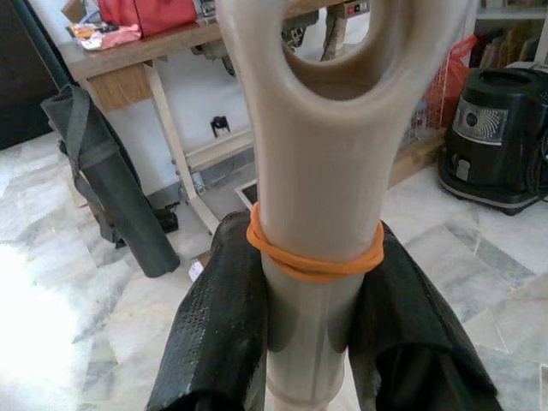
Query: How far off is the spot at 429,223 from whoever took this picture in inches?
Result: 45.6
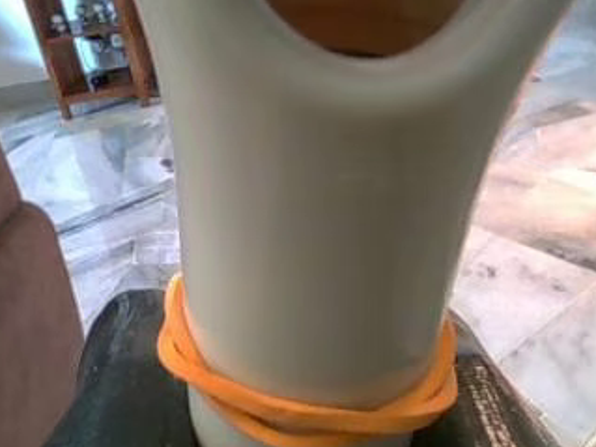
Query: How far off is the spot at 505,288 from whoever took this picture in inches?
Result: 54.6
